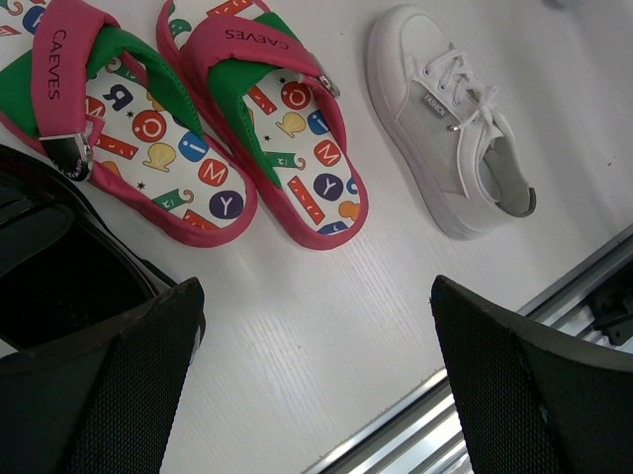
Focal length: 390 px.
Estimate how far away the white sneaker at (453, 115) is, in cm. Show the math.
Physical size ~ 10.0 cm
Edges: (397, 146), (496, 92)
Apparent size = sqrt((496 - 397)**2 + (146 - 92)**2) = 113 px
Depth = focal length * physical size / apparent size = 390 * 10.0 / 113 = 34.5 cm
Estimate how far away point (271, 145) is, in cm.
32.6
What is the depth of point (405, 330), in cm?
39.0
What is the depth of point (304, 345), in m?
0.362
